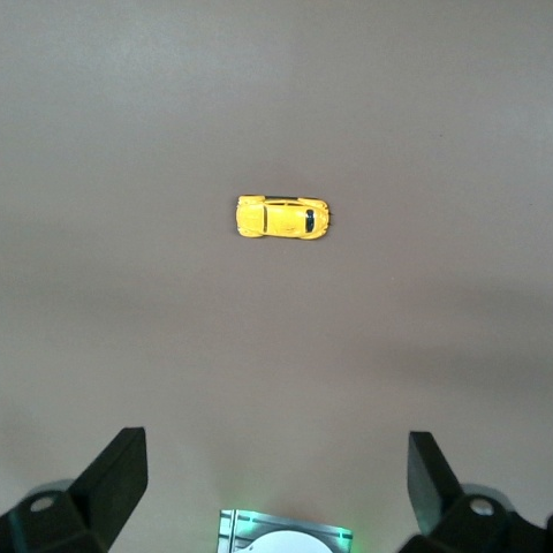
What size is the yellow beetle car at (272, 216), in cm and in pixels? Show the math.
Real span ≈ 10.4 cm
Endpoints: (236, 215), (328, 219)
Apparent span = sqrt((328 - 236)^2 + (219 - 215)^2) = 92 px
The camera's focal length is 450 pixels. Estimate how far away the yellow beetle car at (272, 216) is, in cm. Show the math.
Distance = focal length * real span / apparent span = 450 * 10.4 / 92 = 50.9 cm
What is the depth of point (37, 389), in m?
0.62
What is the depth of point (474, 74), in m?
0.47
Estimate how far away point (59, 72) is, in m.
0.51
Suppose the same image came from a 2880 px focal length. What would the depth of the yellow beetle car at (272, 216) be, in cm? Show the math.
Distance = focal length * real span / apparent span = 2880 * 10.4 / 92 = 325.6 cm
